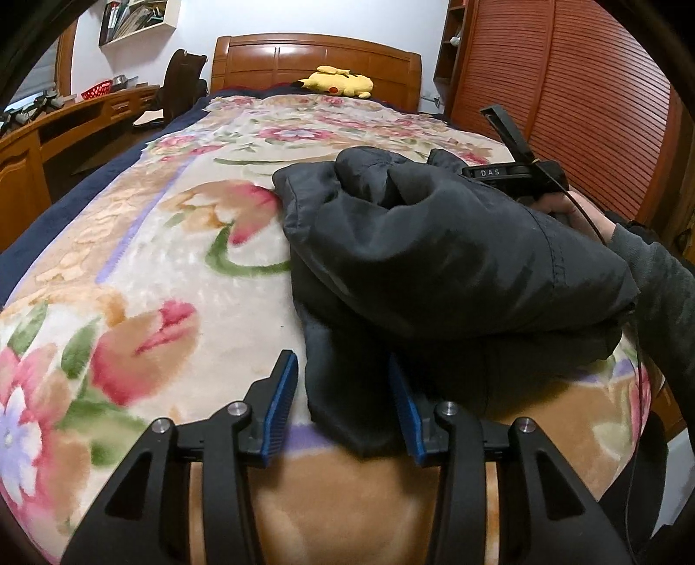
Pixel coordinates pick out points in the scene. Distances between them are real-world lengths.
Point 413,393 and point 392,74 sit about 207.9 cm from each other.
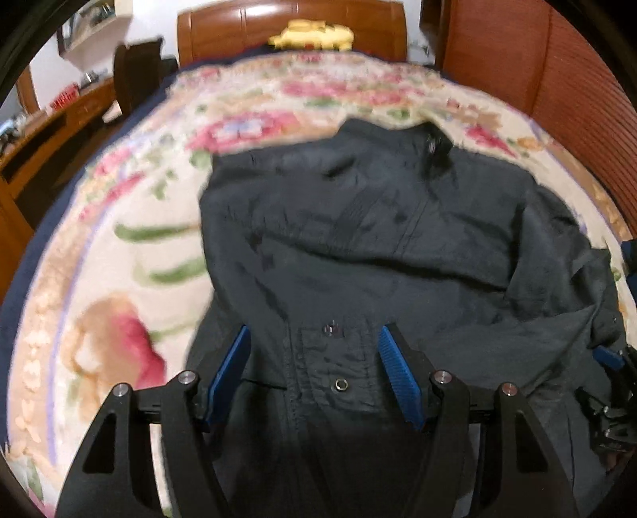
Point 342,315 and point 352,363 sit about 3.5 cm from each other.
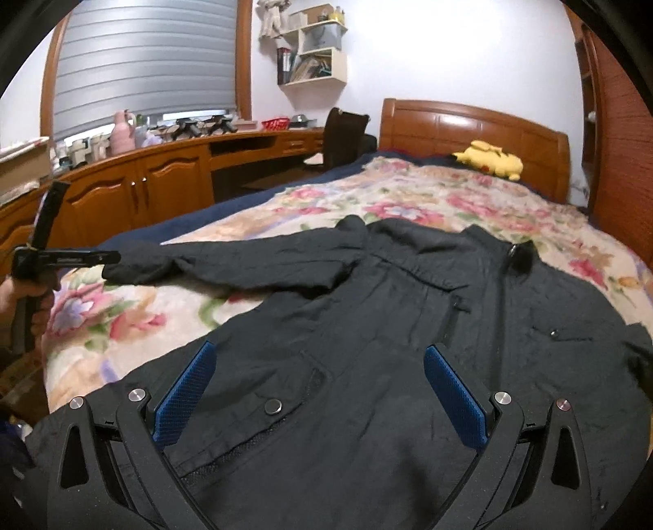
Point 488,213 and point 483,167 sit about 74.5 cm from each other.
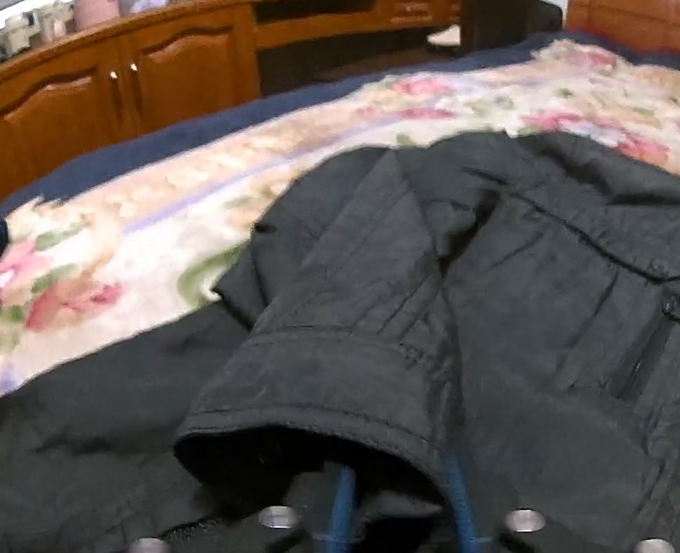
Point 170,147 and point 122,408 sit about 45.4 cm from each other.
